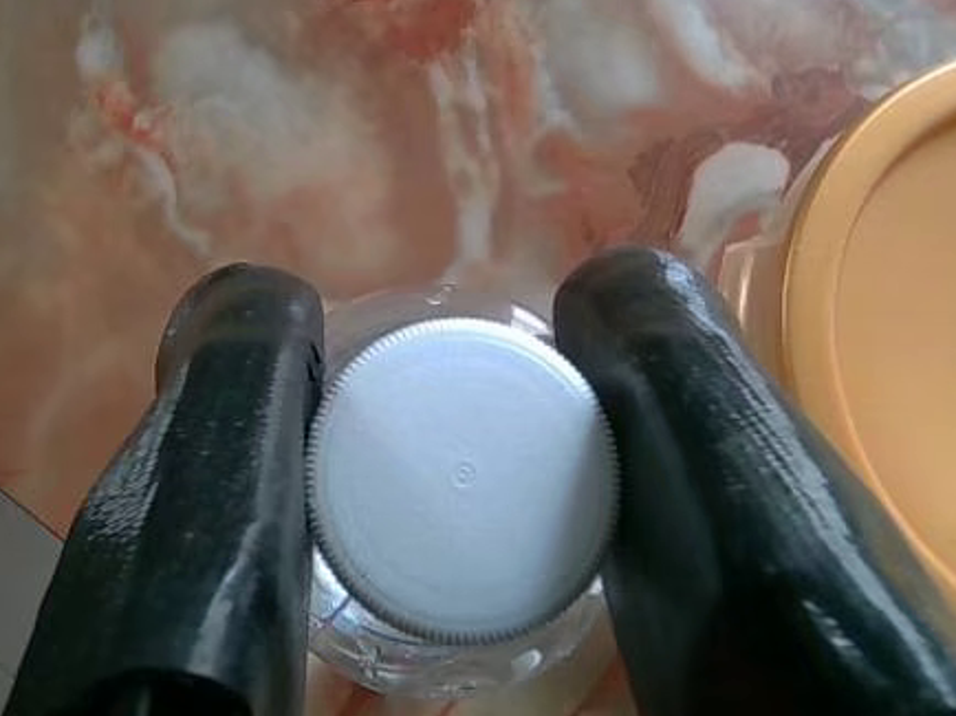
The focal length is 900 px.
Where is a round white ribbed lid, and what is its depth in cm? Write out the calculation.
Location: (461, 454)
Edges: (462, 320), (462, 642)
Apparent span = 642 − 320 = 322 px
Actual span ≈ 2.8 cm
Distance from the camera = focal length × actual span / apparent span = 900 × 2.8 / 322 = 7.8 cm
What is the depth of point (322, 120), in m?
0.234
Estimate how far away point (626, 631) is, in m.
0.082
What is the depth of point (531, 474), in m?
0.079
